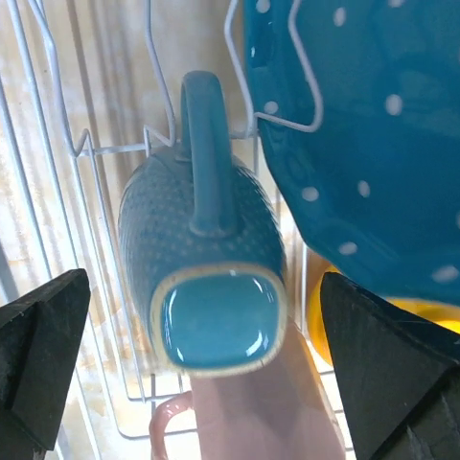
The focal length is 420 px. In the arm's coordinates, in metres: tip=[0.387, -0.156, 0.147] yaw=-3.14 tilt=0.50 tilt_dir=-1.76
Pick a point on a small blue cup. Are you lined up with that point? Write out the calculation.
Small blue cup: pixel (198, 234)
Spot straight below the gripper: (201, 283)
Gap right in the image ≈ -0.001 m
Gap up in the image ≈ 0.019 m
Image right, in the arm's axes = (cos(yaw), sin(yaw)) = (cos(-3.14), sin(-3.14)) = (-1.000, -0.002)
Image up, in the arm's axes = (-sin(yaw), cos(yaw)) = (0.002, -1.000)
Move = gap right × image right + gap up × image up = -0.001 × (-1.000, -0.002) + 0.019 × (0.002, -1.000) = (0.001, -0.019) m
New position = tip + move = (0.387, -0.156) + (0.001, -0.019) = (0.388, -0.175) m
Distance to move = √(0.001² + (-0.019)²) = 0.019 m
Lined up (within 0.02 m)? 0.019 < 0.02, so yes
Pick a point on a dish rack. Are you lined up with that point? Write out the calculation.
Dish rack: pixel (142, 387)
Spot straight below the gripper: (201, 283)
Gap right in the image ≈ -0.033 m
Gap up in the image ≈ -0.168 m
Image right, in the arm's axes = (cos(yaw), sin(yaw)) = (cos(-3.14), sin(-3.14)) = (-1.000, -0.002)
Image up, in the arm's axes = (-sin(yaw), cos(yaw)) = (0.002, -1.000)
Move = gap right × image right + gap up × image up = -0.033 × (-1.000, -0.002) + (-0.168) × (0.002, -1.000) = (0.033, 0.168) m
New position = tip + move = (0.387, -0.156) + (0.033, 0.168) = (0.420, 0.012) m
Distance to move = √(0.033² + 0.168²) = 0.171 m
Lined up (within 0.02 m)? 0.171 ≥ 0.02, so no
